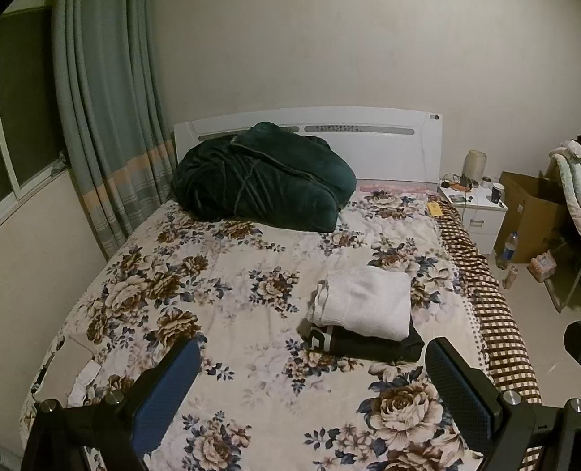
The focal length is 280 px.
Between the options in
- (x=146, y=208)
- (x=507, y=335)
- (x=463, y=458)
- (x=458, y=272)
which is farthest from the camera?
(x=146, y=208)

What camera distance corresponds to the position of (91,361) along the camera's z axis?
688 mm

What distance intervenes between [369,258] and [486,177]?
132.6 centimetres

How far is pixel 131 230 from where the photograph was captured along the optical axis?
1490 mm

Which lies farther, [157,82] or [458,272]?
[157,82]

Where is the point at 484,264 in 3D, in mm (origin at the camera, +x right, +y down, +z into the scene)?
(782, 102, 906)

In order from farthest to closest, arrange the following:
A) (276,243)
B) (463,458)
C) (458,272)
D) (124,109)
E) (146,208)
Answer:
(146,208)
(124,109)
(276,243)
(458,272)
(463,458)

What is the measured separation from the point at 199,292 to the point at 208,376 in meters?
0.356

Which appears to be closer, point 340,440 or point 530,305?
point 340,440

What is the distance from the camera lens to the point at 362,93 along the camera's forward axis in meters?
1.491

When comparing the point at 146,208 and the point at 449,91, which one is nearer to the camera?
the point at 449,91

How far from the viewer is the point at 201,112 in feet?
5.772

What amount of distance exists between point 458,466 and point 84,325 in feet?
4.256

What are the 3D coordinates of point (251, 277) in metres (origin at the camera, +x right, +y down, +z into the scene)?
(-0.141, 0.150, 0.971)

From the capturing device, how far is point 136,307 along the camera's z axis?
0.892m

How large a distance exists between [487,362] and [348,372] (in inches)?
16.11

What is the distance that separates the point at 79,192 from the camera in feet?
3.854

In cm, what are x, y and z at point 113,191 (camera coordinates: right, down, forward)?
(-101.8, -27.1, 132.5)

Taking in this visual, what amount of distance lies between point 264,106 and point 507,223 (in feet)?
6.021

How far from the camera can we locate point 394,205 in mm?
1336

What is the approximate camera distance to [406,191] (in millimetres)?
1481

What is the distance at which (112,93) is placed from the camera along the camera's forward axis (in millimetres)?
1215

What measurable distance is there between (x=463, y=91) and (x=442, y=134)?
345 millimetres
